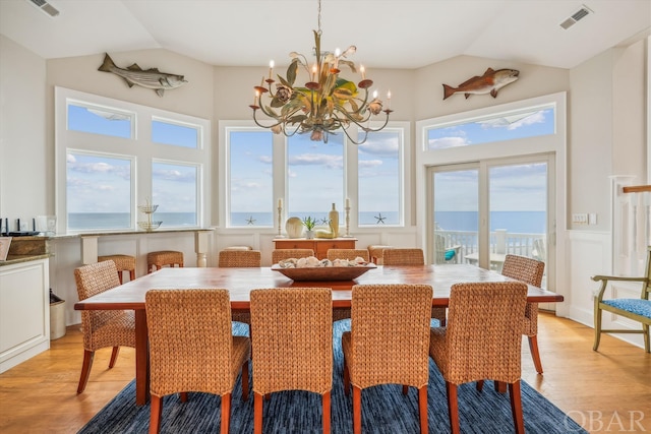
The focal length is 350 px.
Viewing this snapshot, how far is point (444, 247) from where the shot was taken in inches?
211

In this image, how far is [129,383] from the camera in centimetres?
260

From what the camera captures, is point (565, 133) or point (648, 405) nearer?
point (648, 405)

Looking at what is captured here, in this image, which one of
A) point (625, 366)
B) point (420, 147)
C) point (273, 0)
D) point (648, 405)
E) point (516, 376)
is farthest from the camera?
point (420, 147)

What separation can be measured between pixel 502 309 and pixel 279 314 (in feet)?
3.75

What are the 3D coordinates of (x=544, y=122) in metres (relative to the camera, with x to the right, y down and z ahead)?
(2.73, -1.18, 4.40)

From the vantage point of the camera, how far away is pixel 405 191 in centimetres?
552

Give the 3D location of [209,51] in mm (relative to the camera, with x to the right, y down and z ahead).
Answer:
(-1607, -2287, 4879)

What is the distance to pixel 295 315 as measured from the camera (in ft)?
5.61

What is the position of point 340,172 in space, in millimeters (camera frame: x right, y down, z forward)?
(234, -709, 5605)

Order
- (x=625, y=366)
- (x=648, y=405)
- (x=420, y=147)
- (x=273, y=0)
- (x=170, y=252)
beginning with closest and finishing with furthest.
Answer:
(x=648, y=405) < (x=625, y=366) < (x=273, y=0) < (x=170, y=252) < (x=420, y=147)

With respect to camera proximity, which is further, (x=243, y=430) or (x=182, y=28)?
(x=182, y=28)

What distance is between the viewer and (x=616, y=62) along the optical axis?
11.9 feet

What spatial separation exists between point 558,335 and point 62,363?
15.1ft

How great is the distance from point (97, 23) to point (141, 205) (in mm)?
2136

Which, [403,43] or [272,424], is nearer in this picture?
[272,424]

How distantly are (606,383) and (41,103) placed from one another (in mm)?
5784

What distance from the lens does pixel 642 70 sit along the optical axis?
3637 mm

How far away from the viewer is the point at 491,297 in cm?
180

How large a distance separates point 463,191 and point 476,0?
242 centimetres

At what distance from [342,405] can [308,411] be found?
0.22 m

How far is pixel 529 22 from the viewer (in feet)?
12.5

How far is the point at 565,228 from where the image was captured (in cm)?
421
